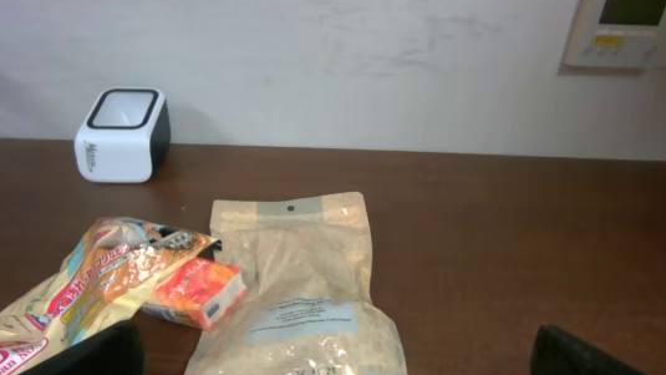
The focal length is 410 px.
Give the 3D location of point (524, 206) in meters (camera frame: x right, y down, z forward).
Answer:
(0.236, 0.023, 0.494)

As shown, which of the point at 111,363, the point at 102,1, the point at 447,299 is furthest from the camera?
the point at 102,1

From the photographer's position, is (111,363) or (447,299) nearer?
(111,363)

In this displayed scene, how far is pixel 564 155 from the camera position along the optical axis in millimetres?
651

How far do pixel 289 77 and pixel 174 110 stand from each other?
18.3 centimetres

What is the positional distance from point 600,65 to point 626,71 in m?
0.04

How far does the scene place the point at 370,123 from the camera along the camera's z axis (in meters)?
0.62

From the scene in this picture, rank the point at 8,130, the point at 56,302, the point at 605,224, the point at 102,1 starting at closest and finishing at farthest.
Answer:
the point at 56,302 < the point at 605,224 < the point at 102,1 < the point at 8,130

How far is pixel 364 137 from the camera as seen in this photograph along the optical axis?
637 millimetres

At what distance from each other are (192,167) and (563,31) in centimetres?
54.9

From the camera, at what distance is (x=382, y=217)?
45.9 cm

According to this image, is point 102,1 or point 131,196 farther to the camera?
point 102,1

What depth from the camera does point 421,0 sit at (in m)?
0.54

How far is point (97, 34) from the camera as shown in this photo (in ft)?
1.84

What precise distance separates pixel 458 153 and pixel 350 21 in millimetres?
257

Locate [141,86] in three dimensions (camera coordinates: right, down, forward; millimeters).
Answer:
(-282, -148, 597)

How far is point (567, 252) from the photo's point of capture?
41.3cm

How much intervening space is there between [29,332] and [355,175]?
0.40 metres

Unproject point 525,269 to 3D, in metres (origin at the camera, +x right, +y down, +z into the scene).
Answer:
(0.186, 0.079, 0.385)

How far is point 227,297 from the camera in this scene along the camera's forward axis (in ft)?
0.99

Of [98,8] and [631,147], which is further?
[631,147]

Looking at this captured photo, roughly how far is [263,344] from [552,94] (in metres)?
0.56

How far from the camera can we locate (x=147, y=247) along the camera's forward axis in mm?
306
